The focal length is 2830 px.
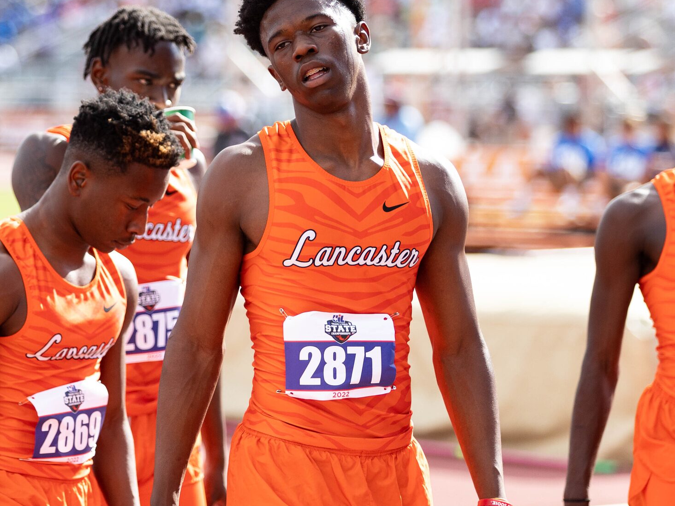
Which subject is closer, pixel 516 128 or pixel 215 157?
pixel 215 157

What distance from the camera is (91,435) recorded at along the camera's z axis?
7.41 metres

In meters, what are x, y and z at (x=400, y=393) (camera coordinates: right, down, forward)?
(0.15, 0.33, 6.65)

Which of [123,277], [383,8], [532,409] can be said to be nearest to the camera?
[123,277]

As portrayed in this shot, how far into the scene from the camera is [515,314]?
18.2m

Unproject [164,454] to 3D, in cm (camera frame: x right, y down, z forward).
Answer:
(-40, 47, 657)

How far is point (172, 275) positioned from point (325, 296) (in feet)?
9.28

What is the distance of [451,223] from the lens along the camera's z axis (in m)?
6.79

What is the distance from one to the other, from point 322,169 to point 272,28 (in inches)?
13.8

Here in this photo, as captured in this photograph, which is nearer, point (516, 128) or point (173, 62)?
point (173, 62)

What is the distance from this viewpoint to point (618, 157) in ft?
124

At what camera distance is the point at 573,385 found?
58.8ft

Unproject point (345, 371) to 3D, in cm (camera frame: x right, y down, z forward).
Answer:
(2, 27, 643)

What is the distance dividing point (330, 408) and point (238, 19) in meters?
1.06

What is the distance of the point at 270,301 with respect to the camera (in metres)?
6.49

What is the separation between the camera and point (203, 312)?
6.55 meters

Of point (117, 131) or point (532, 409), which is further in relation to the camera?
point (532, 409)

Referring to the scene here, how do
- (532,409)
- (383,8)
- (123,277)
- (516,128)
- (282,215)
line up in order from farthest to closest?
(383,8) → (516,128) → (532,409) → (123,277) → (282,215)

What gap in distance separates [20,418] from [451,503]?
32.0 ft

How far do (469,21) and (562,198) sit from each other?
35.2 m

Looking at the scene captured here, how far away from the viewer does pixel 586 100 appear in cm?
5016

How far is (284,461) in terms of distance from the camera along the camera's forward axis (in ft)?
21.1

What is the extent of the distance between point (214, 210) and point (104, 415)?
127 centimetres
